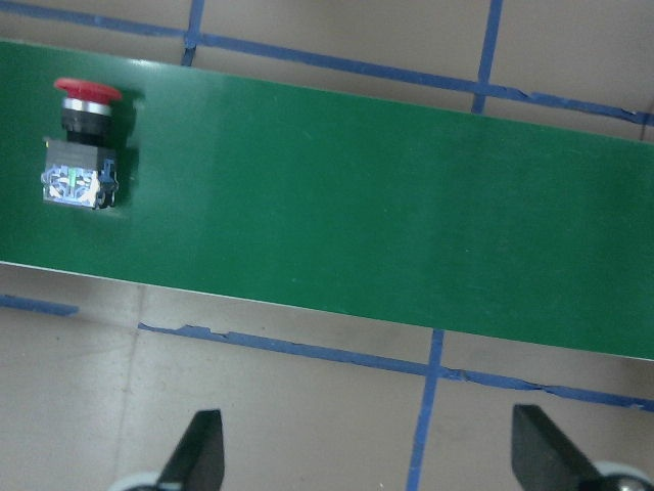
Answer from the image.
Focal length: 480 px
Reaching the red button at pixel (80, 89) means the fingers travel 6.8 inches left, 5.6 inches up and 6.4 inches forward.
